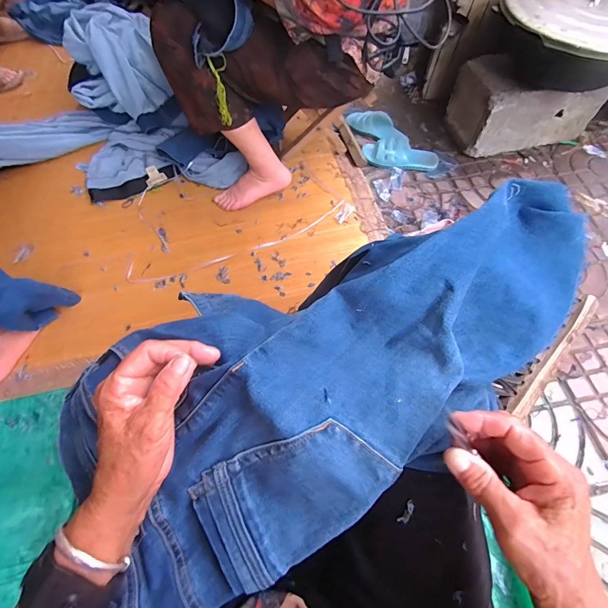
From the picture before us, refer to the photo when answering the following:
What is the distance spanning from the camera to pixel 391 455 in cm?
27.4

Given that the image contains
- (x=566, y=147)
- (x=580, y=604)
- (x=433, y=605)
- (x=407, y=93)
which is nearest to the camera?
(x=580, y=604)

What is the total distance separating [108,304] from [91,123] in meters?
0.659

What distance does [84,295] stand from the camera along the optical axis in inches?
33.21

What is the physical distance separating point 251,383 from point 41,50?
6.076 feet

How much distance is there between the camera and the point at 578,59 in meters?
0.747

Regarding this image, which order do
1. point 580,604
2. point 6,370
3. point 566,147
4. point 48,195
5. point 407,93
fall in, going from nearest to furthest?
1. point 580,604
2. point 6,370
3. point 48,195
4. point 566,147
5. point 407,93

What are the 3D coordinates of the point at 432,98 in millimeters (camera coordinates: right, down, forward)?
(433, -691, 1170)

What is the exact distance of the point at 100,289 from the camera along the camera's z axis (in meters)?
0.848

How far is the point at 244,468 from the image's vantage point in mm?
288

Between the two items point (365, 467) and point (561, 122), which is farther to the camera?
point (561, 122)

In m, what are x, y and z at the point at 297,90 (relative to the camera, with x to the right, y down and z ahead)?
(-0.014, -0.444, 0.722)

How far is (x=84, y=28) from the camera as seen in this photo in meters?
1.006

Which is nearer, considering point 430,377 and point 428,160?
point 430,377

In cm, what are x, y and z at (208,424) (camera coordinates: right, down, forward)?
(-8.1, 10.2, 29.5)

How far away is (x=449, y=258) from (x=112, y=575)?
1.142ft

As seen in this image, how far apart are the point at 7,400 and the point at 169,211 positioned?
1.885 feet

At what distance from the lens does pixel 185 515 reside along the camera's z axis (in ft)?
0.948

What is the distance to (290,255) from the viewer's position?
0.878 metres

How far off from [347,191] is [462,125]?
1.373 feet

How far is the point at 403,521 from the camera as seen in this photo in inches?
11.70

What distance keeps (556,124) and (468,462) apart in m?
1.173
